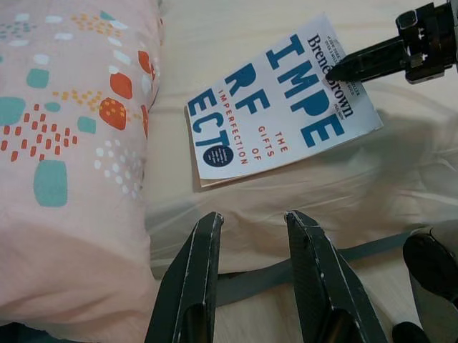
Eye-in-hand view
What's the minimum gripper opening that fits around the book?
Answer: 17.9 cm
